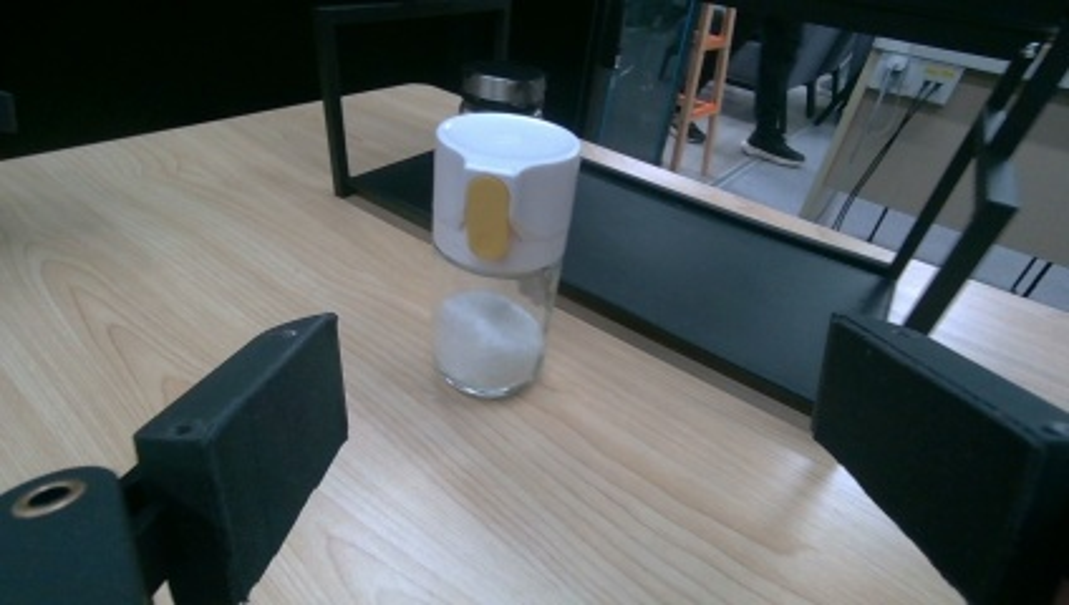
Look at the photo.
Would the broad white plastic pour lid make it through a 100 mm-wide passage? -> Yes.
Could you check which is nearer to the camera, the broad white plastic pour lid or the black shelf tray @ (709, 281)? -> The broad white plastic pour lid.
